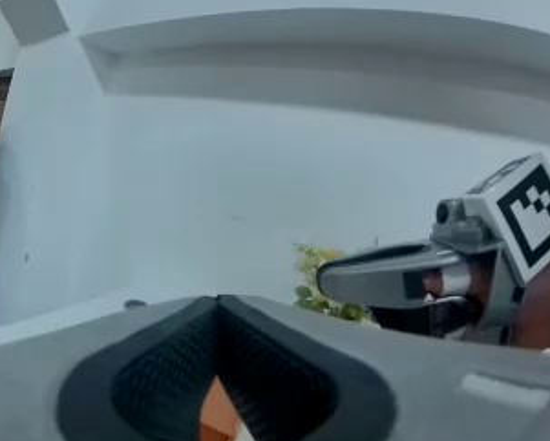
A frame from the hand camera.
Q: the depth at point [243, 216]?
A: 66.4 cm
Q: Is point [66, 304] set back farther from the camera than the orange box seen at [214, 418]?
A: Yes
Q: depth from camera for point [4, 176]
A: 69.3 cm
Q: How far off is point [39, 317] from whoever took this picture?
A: 46.1 cm
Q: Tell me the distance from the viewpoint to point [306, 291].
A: 49.7 cm
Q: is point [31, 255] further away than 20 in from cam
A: Yes
